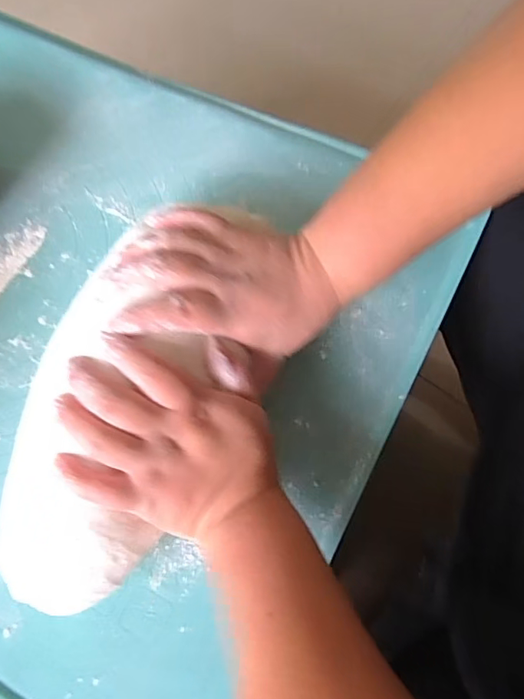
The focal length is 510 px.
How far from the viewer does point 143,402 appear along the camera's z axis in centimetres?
27.2

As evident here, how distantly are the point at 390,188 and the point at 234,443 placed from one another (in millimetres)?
170

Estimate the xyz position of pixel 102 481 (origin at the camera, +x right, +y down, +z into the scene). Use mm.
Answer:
(-87, 71, 266)

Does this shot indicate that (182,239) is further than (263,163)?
No

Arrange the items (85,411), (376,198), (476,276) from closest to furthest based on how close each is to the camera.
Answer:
(85,411) < (376,198) < (476,276)

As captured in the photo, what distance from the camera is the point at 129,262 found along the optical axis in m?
0.30

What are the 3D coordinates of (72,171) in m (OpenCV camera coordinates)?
(-0.168, -0.156, 0.435)

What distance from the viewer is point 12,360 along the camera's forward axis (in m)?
0.38

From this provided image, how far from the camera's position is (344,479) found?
35.3cm

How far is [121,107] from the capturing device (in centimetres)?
45.8

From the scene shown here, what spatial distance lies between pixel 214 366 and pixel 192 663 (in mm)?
193

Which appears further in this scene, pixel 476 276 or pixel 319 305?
pixel 476 276

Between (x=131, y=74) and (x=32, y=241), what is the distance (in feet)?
0.62

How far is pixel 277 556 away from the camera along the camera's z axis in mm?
252

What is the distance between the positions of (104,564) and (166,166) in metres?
0.33

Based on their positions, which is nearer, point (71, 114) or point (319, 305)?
point (319, 305)

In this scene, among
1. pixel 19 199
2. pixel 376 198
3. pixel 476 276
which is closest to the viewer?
pixel 376 198

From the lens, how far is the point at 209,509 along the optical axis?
28.0cm

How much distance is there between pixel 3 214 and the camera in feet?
1.38

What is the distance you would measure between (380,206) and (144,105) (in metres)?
0.28

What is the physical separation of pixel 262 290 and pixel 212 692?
0.833 ft

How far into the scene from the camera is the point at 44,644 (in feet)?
1.03

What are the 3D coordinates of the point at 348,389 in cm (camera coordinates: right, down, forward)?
(6.2, 2.9, 37.5)
